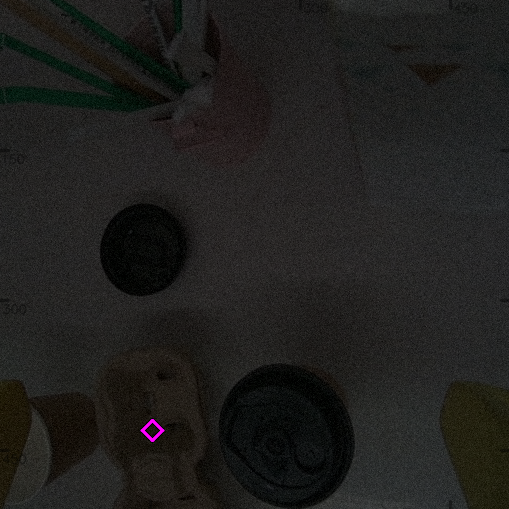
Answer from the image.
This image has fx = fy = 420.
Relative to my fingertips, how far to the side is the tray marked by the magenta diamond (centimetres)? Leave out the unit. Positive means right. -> -7.7
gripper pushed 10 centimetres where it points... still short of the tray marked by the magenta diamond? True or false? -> true
